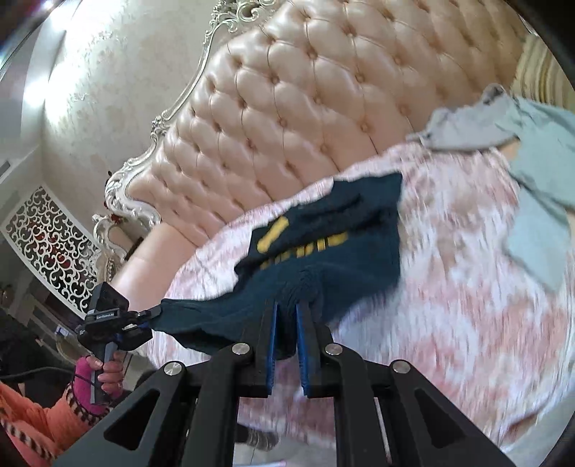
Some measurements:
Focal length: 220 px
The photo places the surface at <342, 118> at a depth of 536 millimetres.
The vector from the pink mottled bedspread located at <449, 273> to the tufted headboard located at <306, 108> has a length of 564 millimetres.
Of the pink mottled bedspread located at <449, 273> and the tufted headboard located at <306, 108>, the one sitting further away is the tufted headboard.
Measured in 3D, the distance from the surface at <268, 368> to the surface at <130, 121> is 1419 millimetres.
